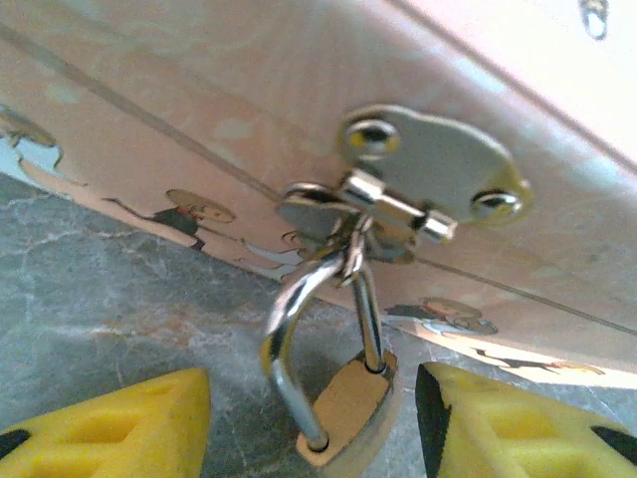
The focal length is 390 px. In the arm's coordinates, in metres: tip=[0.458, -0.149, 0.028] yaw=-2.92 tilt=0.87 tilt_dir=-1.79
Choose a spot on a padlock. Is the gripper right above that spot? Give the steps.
Padlock: pixel (347, 408)
Where the gripper would land: (318, 384)
Gap right in the picture ~ 0.005 m
Gap up in the picture ~ -0.005 m
Picture right, in the arm's axes = (cos(yaw), sin(yaw)) = (cos(-2.92), sin(-2.92)) = (-0.976, -0.220)
Picture up, in the arm's axes = (-sin(yaw), cos(yaw)) = (0.220, -0.976)
Move = gap right * picture right + gap up * picture up = 0.005 * (-0.976, -0.220) + (-0.005) * (0.220, -0.976) = (-0.006, 0.004) m
Target = tip + move = (0.458, -0.149) + (-0.006, 0.004) = (0.452, -0.145) m
Distance to move = sqrt((-0.006)**2 + 0.004**2) = 0.007 m
Lined up (within 0.02 m)? 0.007 < 0.02, so yes
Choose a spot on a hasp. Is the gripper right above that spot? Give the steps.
Hasp: pixel (429, 174)
Where the gripper would land: (318, 384)
Gap right in the picture ~ -0.018 m (measured in the arm's xy plane; from this camera angle, the point appears right of the landing spot)
Gap up in the picture ~ 0.022 m
Picture right, in the arm's axes = (cos(yaw), sin(yaw)) = (cos(-2.92), sin(-2.92)) = (-0.976, -0.220)
Picture up, in the arm's axes = (-sin(yaw), cos(yaw)) = (0.220, -0.976)
Move = gap right * picture right + gap up * picture up = -0.018 * (-0.976, -0.220) + 0.022 * (0.220, -0.976) = (0.022, -0.018) m
Target = tip + move = (0.458, -0.149) + (0.022, -0.018) = (0.480, -0.167) m
Distance to move = sqrt(0.022**2 + (-0.018)**2) = 0.028 m
Lined up (within 0.02 m)? 0.028 >= 0.02, so no
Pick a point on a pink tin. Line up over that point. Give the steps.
Pink tin: pixel (179, 110)
Where the gripper would land: (318, 384)
Gap right in the picture ~ -0.041 m
Gap up in the picture ~ 0.032 m
Picture right, in the arm's axes = (cos(yaw), sin(yaw)) = (cos(-2.92), sin(-2.92)) = (-0.976, -0.220)
Picture up, in the arm's axes = (-sin(yaw), cos(yaw)) = (0.220, -0.976)
Move = gap right * picture right + gap up * picture up = -0.041 * (-0.976, -0.220) + 0.032 * (0.220, -0.976) = (0.047, -0.022) m
Target = tip + move = (0.458, -0.149) + (0.047, -0.022) = (0.505, -0.171) m
Distance to move = sqrt(0.047**2 + (-0.022)**2) = 0.052 m
Lined up already (within 0.02 m)? 0.052 >= 0.02, so no
